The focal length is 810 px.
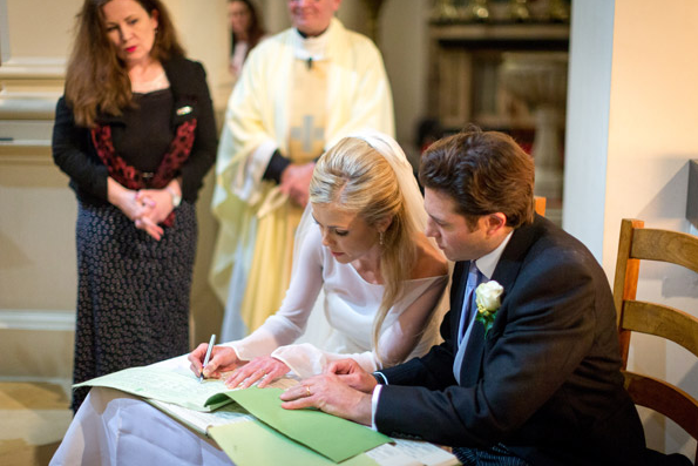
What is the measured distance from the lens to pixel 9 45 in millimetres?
3763

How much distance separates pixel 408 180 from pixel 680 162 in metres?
0.96

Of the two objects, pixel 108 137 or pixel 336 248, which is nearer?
pixel 336 248

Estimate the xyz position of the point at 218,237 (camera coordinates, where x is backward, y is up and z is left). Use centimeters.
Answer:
(-429, -2, 69)

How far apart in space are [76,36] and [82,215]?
69 cm

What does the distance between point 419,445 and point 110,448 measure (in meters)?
0.68

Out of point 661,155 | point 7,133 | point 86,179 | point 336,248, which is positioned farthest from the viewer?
point 7,133

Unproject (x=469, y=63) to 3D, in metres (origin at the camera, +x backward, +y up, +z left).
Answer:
(-9.34, 1.94, -1.39)

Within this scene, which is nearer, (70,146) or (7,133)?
(70,146)

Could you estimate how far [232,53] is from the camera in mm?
6153

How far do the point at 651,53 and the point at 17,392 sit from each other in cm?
305

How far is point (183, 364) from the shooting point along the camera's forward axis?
1.97 m

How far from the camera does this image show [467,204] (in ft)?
5.50

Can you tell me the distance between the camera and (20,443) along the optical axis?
321 centimetres

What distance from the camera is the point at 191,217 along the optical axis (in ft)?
11.1

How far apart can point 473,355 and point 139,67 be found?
2.03 metres

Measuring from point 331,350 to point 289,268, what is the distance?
4.82ft

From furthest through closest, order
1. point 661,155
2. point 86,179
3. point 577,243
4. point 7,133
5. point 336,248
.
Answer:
point 7,133 > point 86,179 > point 661,155 > point 336,248 > point 577,243

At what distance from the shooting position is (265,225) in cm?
396

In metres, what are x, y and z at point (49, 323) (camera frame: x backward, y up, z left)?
(-3.87, -0.43, 1.43)

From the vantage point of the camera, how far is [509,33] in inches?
362

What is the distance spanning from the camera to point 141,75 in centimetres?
321

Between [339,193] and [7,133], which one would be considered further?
[7,133]
